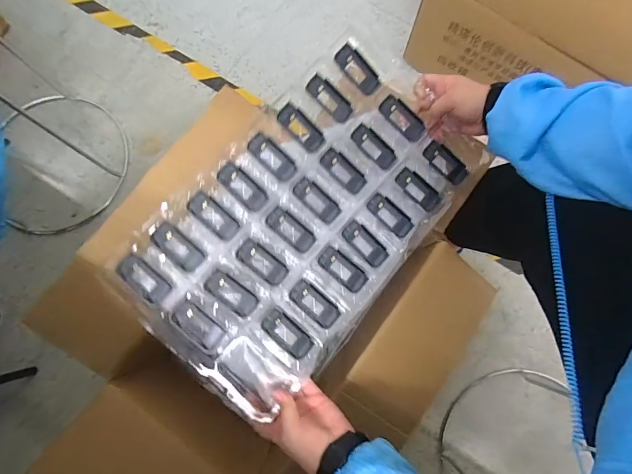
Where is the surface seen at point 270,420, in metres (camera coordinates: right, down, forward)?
(-0.058, 0.234, 0.469)

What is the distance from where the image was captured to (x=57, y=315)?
57.7cm

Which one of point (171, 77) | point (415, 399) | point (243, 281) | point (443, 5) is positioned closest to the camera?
point (243, 281)

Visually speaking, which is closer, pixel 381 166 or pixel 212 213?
pixel 212 213

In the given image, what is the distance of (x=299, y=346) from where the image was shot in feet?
1.604

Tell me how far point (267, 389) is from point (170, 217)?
25.8cm

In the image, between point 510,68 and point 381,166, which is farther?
point 510,68

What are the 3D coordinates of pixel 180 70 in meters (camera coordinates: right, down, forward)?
(-0.371, -0.456, 1.006)

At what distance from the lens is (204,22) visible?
1030 mm

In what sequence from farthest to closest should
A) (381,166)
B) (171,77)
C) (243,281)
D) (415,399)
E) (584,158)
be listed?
(171,77) → (415,399) → (381,166) → (243,281) → (584,158)

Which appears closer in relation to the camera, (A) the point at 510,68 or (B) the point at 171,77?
(A) the point at 510,68

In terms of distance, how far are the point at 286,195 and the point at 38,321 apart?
0.430 m

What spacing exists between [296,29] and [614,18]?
0.726m

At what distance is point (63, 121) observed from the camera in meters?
0.960

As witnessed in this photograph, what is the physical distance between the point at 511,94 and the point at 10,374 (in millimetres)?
1064

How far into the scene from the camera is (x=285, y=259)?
0.511m

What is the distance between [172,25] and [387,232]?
91.3 centimetres

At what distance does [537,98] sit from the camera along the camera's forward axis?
438 millimetres

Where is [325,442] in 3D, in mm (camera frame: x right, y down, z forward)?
(11, 235, 421)

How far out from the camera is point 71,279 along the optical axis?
587 millimetres

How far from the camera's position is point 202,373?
471mm

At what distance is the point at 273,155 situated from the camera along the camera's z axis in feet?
1.702

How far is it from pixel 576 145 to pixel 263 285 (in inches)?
15.95
